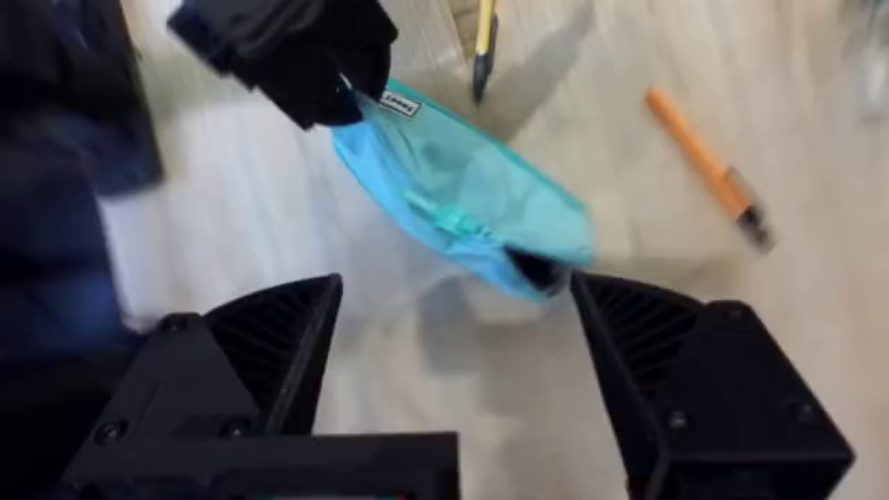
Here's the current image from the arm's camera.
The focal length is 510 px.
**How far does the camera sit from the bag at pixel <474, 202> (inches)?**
Roughly 13.2 in

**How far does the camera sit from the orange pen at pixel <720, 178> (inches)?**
Roughly 14.7 in

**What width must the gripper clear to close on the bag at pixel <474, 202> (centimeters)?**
Roughly 8.9 cm

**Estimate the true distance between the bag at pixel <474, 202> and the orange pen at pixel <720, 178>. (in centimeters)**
Roughly 18.7 cm

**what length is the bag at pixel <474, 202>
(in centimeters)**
Roughly 18.2 cm

